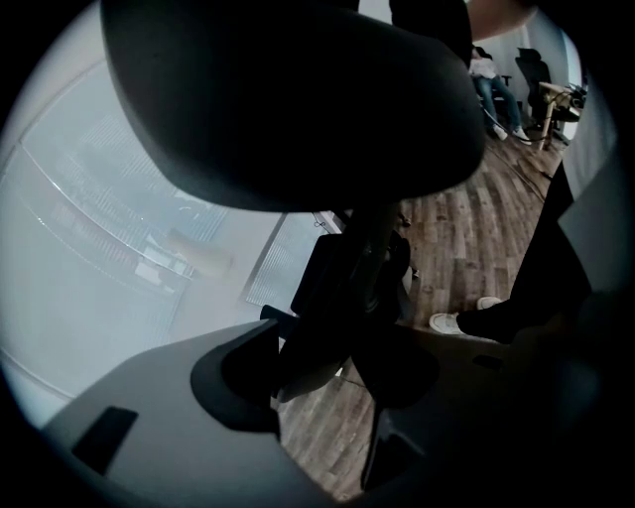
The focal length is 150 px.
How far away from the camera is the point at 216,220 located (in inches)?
30.00

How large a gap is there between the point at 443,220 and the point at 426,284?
0.530 metres

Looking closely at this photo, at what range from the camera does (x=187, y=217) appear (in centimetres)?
63.8

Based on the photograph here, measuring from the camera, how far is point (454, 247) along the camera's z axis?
0.815 metres

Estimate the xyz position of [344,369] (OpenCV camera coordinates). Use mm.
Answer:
(189, 794, 848)

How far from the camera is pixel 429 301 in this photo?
0.783 meters

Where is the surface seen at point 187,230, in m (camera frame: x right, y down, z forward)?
(-0.688, -0.114, 0.644)

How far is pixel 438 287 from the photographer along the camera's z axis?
0.787m

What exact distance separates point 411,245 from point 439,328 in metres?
0.606

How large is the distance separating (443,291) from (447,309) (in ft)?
0.379

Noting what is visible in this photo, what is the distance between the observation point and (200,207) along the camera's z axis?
68.7 centimetres

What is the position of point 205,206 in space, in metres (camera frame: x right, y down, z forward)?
(-0.620, -0.254, 0.707)

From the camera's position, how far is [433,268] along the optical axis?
0.854 metres

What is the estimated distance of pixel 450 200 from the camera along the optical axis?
0.956 meters

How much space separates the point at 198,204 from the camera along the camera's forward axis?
677 mm
